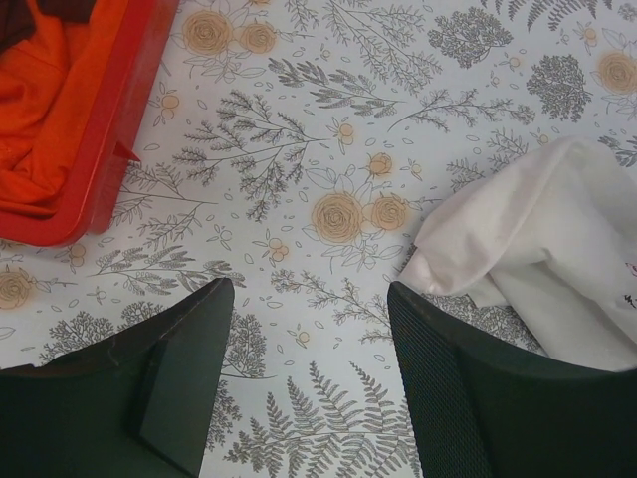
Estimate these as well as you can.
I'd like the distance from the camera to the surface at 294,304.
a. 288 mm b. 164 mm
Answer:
a. 288 mm
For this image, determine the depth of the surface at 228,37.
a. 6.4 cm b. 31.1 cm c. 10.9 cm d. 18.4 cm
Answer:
b. 31.1 cm
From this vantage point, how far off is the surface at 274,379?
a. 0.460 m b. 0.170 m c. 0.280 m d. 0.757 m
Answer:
c. 0.280 m
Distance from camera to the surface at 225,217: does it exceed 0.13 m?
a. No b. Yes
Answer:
b. Yes
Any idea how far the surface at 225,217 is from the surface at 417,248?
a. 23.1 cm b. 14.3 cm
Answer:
b. 14.3 cm
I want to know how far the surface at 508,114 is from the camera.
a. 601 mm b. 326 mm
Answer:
b. 326 mm
